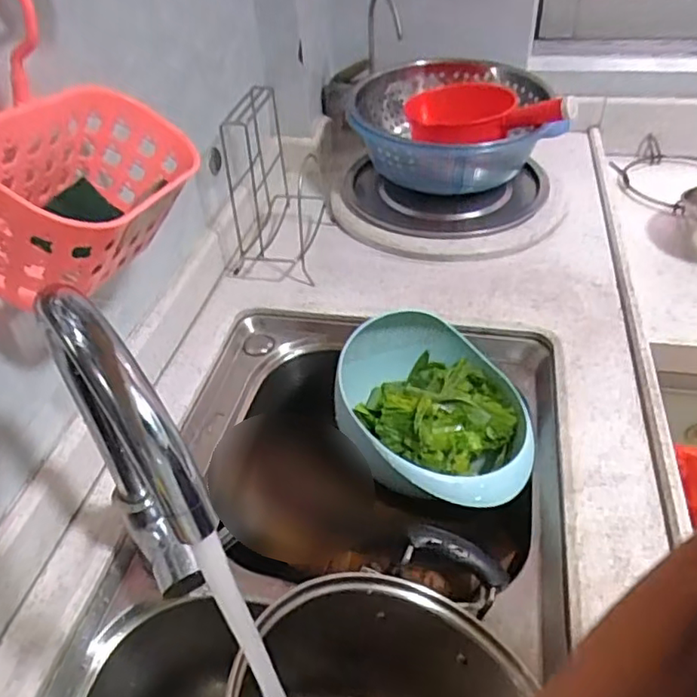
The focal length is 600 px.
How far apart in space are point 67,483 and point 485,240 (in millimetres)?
625

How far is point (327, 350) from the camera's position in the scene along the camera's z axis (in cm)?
81.0

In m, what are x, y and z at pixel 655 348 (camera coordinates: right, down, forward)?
(0.393, 0.000, 0.772)

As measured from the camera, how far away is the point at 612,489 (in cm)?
57.3

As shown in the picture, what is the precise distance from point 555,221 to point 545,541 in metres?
0.502

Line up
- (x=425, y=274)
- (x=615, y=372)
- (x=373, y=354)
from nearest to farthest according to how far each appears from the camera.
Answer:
(x=615, y=372)
(x=373, y=354)
(x=425, y=274)

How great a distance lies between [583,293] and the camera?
31.37 inches

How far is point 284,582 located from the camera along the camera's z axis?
1.869 ft

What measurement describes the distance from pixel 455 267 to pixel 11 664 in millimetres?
670

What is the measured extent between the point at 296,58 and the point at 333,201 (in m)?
0.255

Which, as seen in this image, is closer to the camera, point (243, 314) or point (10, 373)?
point (10, 373)

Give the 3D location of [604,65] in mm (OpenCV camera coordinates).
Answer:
(465, -514, 1097)

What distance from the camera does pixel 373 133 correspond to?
89.2cm

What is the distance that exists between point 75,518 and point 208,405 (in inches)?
7.63

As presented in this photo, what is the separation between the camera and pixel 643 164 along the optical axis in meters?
1.126

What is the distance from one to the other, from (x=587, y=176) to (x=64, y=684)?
99.3 centimetres

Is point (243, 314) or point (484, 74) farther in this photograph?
point (484, 74)

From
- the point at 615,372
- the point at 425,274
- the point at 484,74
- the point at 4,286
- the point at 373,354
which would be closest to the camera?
the point at 4,286

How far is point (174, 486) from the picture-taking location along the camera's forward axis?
11.23 inches

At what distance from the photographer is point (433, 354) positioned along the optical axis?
775 mm

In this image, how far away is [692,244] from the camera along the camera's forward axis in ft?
3.081

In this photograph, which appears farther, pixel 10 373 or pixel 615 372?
pixel 615 372

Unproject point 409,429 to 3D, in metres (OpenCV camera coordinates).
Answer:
(0.066, 0.087, 0.647)
